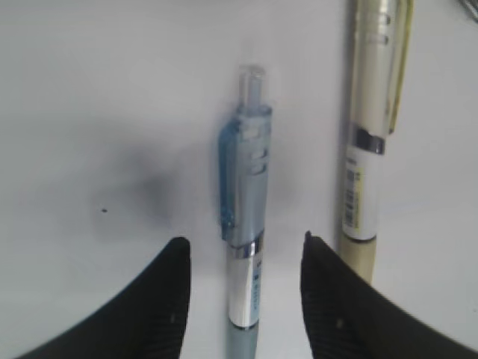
In the wrist camera image, what side-to-side and up-down translation aligns the tool tip with the blue pen at [244, 138], in millimetres?
It needs 1 mm to the left and 41 mm up.

